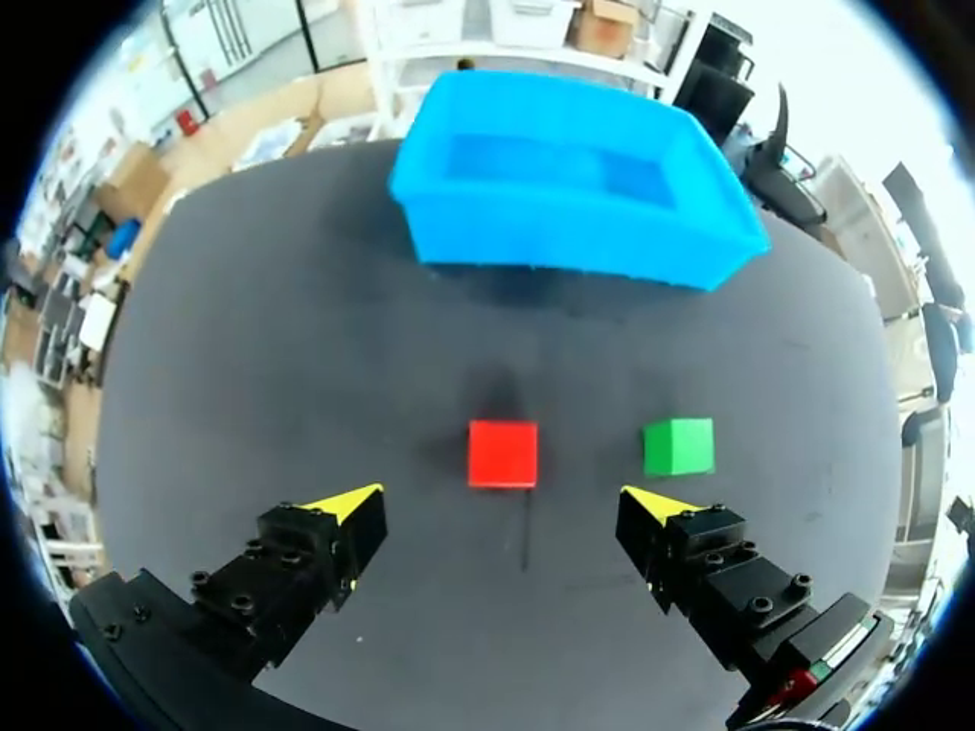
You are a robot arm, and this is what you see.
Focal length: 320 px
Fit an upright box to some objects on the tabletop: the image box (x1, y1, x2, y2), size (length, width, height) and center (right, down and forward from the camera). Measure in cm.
green cube: [643, 419, 714, 477]; [3.4, 2.9, 2.9]; [10.7, 4.7, 15.5] cm

